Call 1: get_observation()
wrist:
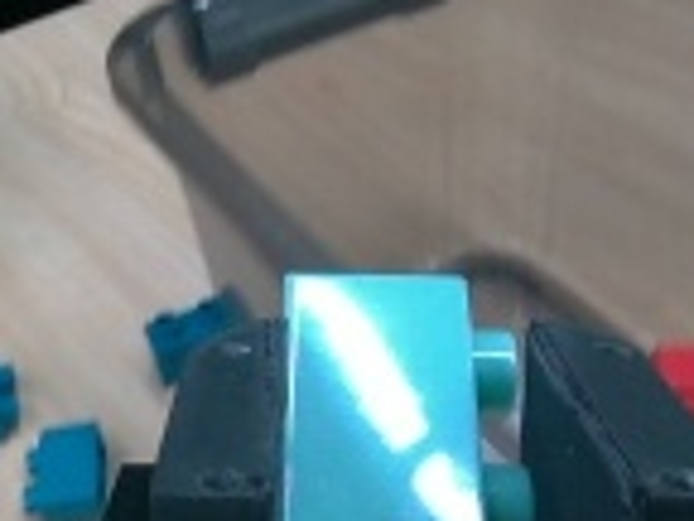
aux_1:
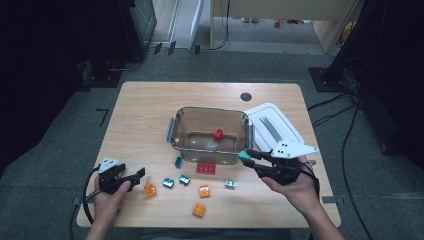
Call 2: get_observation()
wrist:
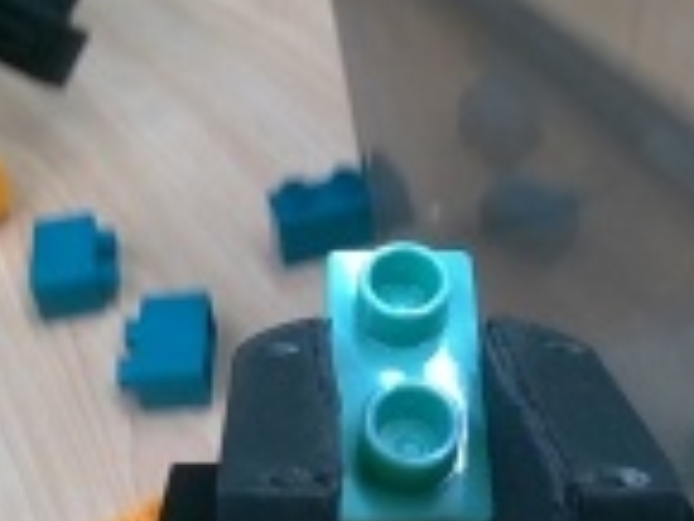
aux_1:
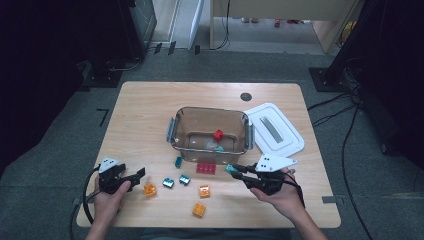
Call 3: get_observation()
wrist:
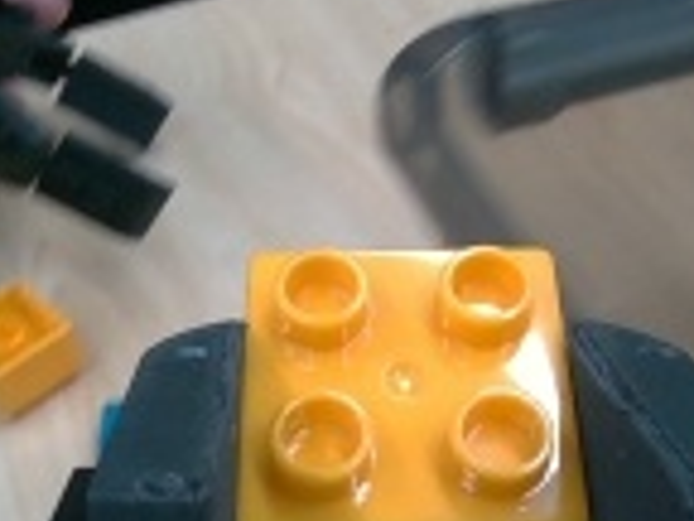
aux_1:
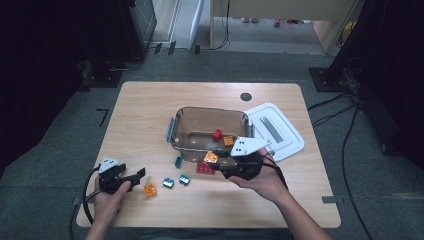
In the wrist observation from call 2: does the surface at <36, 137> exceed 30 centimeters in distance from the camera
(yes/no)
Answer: yes
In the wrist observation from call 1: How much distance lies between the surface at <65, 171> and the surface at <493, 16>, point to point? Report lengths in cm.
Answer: About 21.4 centimeters.
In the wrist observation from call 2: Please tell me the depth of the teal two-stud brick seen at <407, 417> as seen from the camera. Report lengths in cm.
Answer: Somewhere near 9.4 centimeters.
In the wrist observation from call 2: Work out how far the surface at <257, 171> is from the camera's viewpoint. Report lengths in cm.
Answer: The depth is 36.2 centimeters.
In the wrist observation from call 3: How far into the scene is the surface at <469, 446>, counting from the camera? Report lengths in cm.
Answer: Somewhere near 8.8 centimeters.
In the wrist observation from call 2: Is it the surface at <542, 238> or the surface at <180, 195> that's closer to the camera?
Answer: The surface at <542, 238> is the nearer one.
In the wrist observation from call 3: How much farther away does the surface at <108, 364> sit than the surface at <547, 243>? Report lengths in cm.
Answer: I'd say 6.4 centimeters.
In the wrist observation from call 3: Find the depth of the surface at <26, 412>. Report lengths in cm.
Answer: 32.5 centimeters.
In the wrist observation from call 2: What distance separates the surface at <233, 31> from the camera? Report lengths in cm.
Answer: That's 43.8 centimeters.
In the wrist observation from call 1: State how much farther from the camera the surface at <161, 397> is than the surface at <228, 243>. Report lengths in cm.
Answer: The surface at <161, 397> sits 7.2 centimeters further back.
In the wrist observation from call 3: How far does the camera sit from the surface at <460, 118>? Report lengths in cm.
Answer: Maybe 23.7 centimeters.
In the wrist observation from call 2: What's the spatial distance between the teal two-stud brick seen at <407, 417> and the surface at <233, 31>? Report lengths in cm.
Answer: roughly 36.3 centimeters
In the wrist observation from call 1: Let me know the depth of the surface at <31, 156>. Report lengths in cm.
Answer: Depth: 48.7 centimeters.
